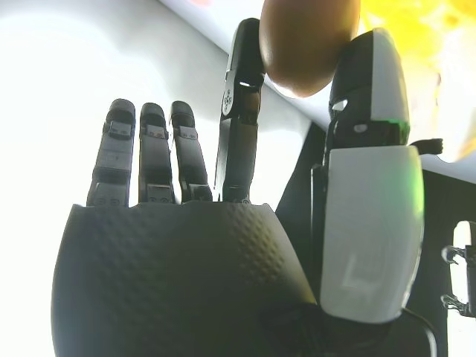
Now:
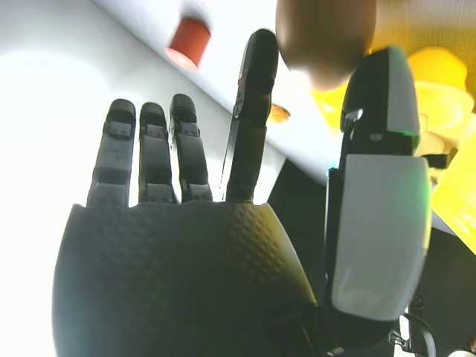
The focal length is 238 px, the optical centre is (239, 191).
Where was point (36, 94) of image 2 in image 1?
[41, 74]
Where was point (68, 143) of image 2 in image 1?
[80, 123]
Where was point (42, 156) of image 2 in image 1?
[56, 140]
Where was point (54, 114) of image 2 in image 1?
[62, 94]
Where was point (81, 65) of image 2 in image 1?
[82, 39]
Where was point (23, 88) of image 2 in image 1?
[26, 70]
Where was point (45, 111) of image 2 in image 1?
[53, 92]
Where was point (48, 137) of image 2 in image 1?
[59, 119]
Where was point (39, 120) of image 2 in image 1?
[47, 102]
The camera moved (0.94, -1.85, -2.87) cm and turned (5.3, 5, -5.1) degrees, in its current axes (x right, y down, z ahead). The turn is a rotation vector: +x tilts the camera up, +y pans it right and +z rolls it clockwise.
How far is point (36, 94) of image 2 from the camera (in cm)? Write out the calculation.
Same point in image 1: (41, 74)
Lens distortion: too large to triangulate
Depth by eye ≈ 35.3 cm
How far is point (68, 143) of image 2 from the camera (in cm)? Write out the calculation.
Same point in image 1: (80, 123)
Lens distortion: too large to triangulate
Depth by eye ≈ 38.8 cm
